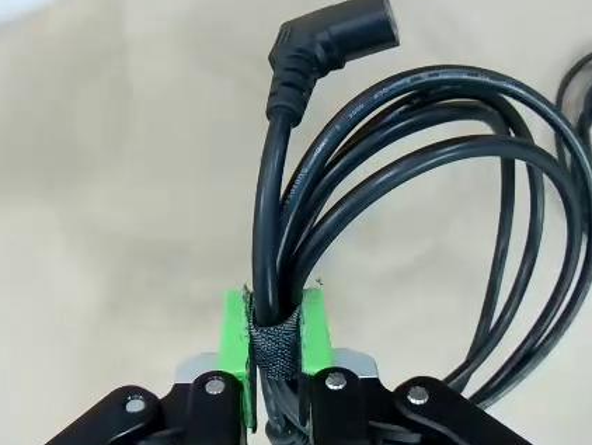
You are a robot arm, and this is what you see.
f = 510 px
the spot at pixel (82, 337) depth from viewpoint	29.0 cm
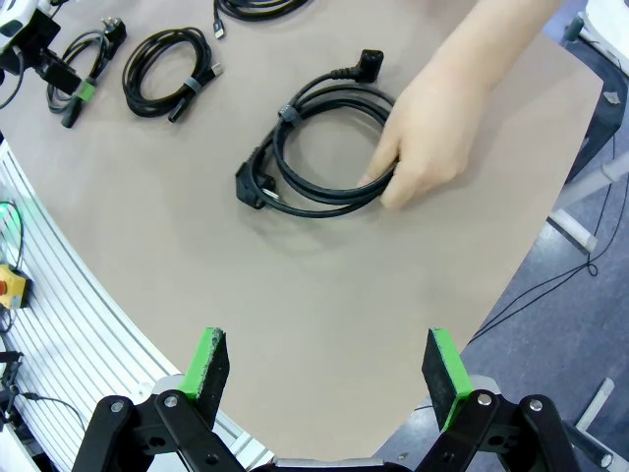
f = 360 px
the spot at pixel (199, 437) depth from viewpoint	7.6 cm
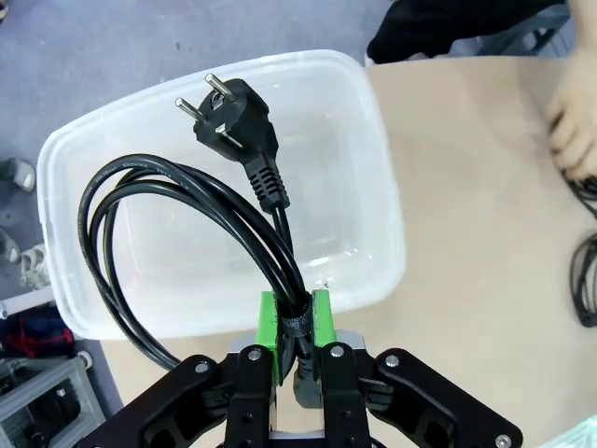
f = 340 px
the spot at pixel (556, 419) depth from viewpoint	36.2 cm
